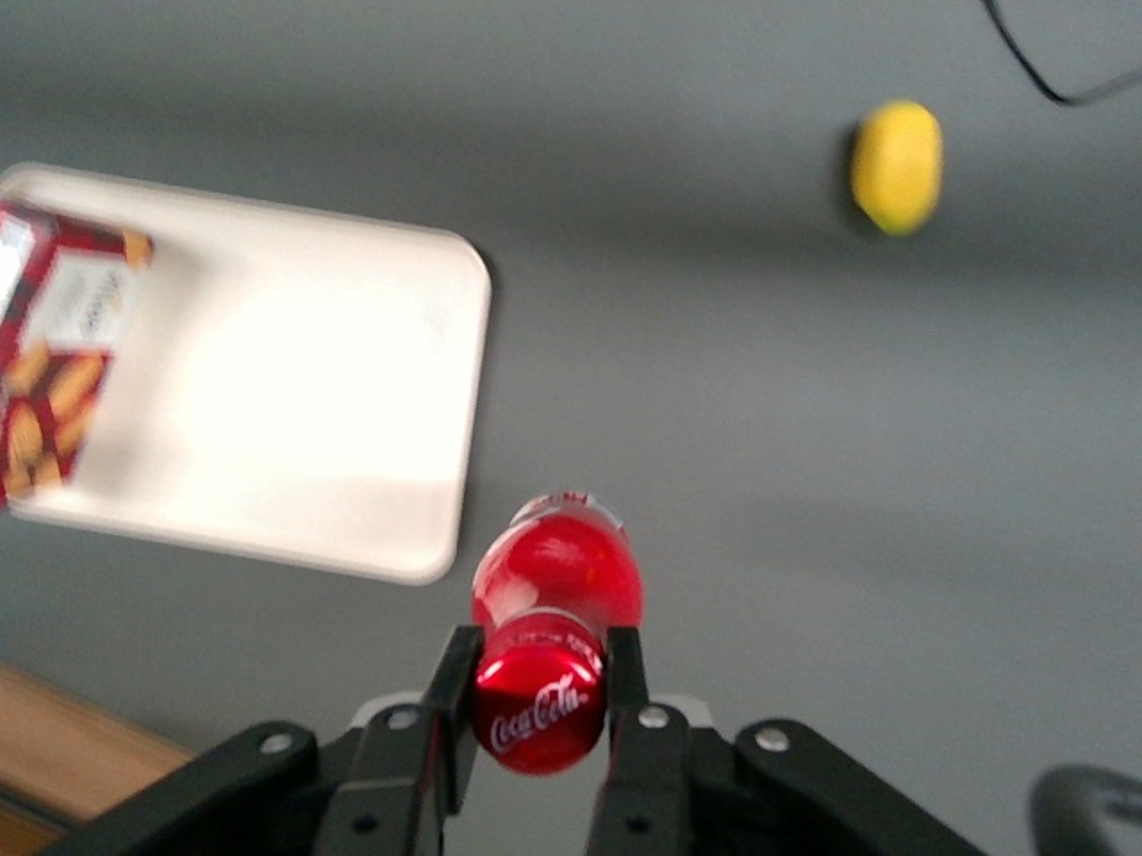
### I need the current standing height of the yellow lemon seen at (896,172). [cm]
5.4 centimetres

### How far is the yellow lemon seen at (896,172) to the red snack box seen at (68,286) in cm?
53.4 centimetres

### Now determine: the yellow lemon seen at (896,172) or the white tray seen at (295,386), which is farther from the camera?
the white tray

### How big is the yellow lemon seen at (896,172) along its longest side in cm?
8.5 centimetres

